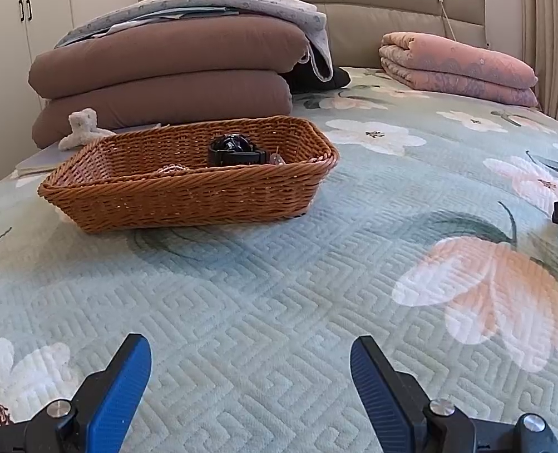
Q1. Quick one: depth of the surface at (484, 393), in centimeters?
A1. Approximately 16.0cm

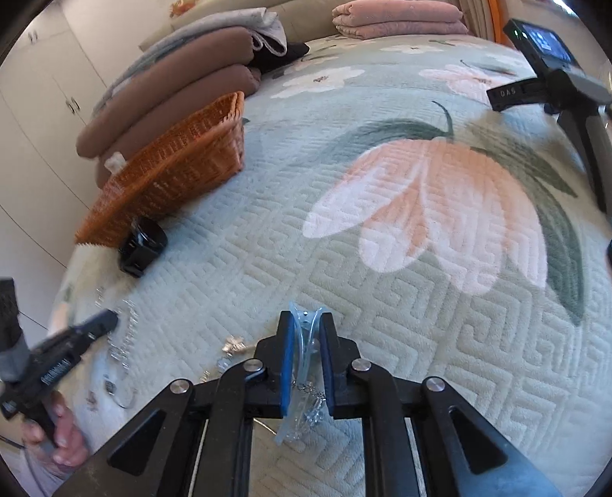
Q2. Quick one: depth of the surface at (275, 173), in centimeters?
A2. Approximately 22.6cm

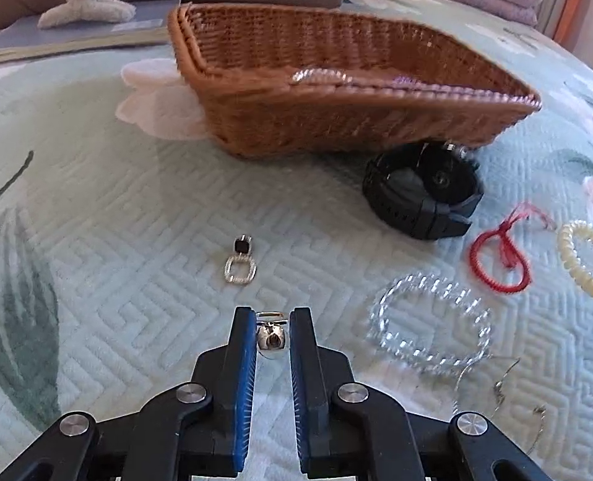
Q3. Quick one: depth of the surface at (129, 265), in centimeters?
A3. Approximately 17.4cm

